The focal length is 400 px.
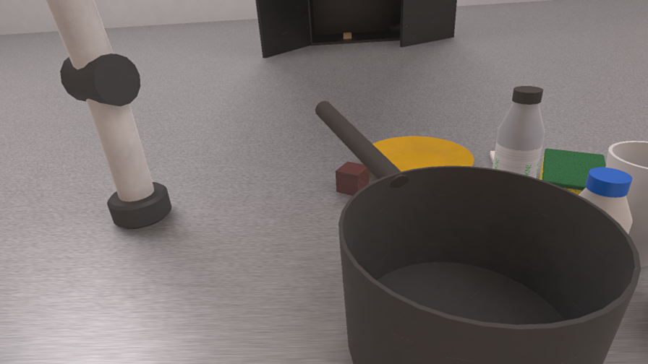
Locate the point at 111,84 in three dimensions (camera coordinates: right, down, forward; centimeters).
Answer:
(-24.1, -11.0, 45.7)

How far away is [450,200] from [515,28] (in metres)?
1.871

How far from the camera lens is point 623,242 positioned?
27.5 cm

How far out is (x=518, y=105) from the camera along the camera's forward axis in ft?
1.482

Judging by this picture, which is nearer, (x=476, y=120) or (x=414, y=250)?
(x=414, y=250)

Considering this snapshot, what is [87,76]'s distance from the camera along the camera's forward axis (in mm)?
444

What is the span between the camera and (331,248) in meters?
0.472

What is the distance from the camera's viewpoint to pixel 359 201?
35.2cm

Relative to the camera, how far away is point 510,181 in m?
0.368

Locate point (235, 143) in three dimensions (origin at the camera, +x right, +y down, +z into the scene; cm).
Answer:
(-17.4, -7.6, 79.3)

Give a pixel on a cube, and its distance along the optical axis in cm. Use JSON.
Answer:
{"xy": [351, 178], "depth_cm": 56.5}

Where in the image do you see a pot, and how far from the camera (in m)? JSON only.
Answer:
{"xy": [476, 266], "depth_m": 0.422}

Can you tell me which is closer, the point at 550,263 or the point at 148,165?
the point at 550,263

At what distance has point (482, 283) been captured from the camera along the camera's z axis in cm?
39.9

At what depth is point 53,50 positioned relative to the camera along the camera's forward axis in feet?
7.351

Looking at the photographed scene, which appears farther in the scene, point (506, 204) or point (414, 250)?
point (414, 250)

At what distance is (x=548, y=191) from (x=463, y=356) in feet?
0.611

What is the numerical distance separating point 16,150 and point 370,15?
164.9 cm

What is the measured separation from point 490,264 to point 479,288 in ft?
0.111
